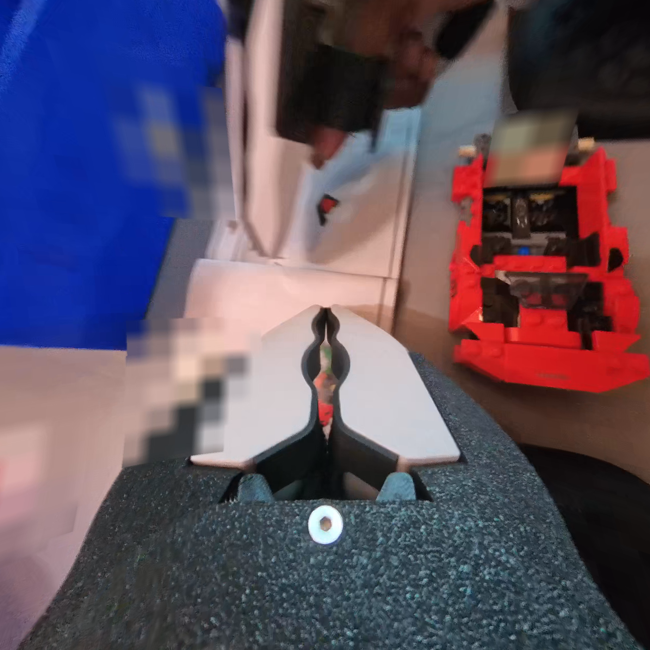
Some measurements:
depth of the open instruction booklet at pixel (x=280, y=282): 170 mm.
depth reading for point (x=510, y=206): 155 mm.
foreground pick, point (x=121, y=273) vs point (x=383, y=375): Point (x=383, y=375).
range to the lifted page at pixel (x=354, y=190): 182 mm.
point (x=359, y=140) depth from viewpoint: 189 mm.
point (x=351, y=490) distance from viewpoint: 143 mm.
camera-to-point (x=428, y=191) distance: 172 mm.
